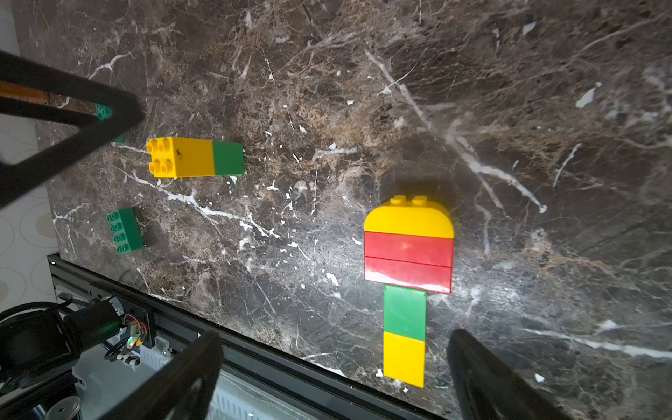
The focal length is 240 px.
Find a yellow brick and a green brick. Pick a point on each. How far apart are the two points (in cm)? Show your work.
Yellow brick: at (402, 349), depth ≈ 18.7 cm
Green brick: at (404, 307), depth ≈ 18.1 cm
Difference across the image ≈ 3.4 cm
Depth difference = 18.7 - 18.1 = 0.6 cm
Total distance = √(difference across the image² + depth difference²) = √(3.4² + 0.6²) = 3.5 cm
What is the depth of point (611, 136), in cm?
14.4
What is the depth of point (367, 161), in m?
0.208
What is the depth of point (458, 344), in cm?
8.8
